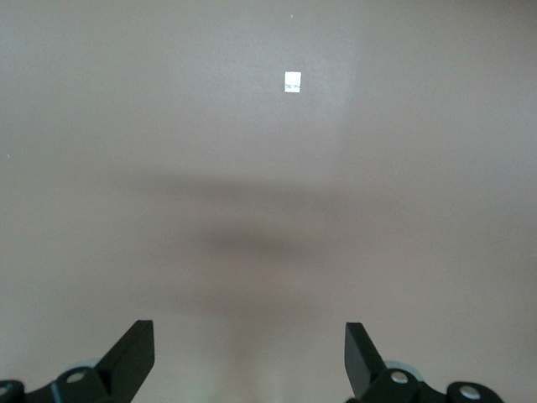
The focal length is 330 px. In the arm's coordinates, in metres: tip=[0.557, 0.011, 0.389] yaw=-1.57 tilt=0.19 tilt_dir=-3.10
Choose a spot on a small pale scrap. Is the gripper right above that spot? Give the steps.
Small pale scrap: at (291, 75)
Going straight down, the gripper lands at: (262, 178)
Gap right in the picture ≈ 0.048 m
Gap up in the picture ≈ 0.159 m
Picture right, in the arm's axes = (cos(yaw), sin(yaw)) = (cos(-1.57), sin(-1.57)) = (0.001, -1.000)
Picture up, in the arm's axes = (-sin(yaw), cos(yaw)) = (1.000, 0.001)
Move = gap right · picture right + gap up · picture up = 0.048 · (0.001, -1.000) + 0.159 · (1.000, 0.001) = (0.159, -0.048) m
Target = tip + move = (0.557, 0.011) + (0.159, -0.048) = (0.716, -0.037) m
Length of the move = √(0.159² + (-0.048)²) = 0.166 m
Lined up (within 0.02 m)? 0.166 ≥ 0.02, so no
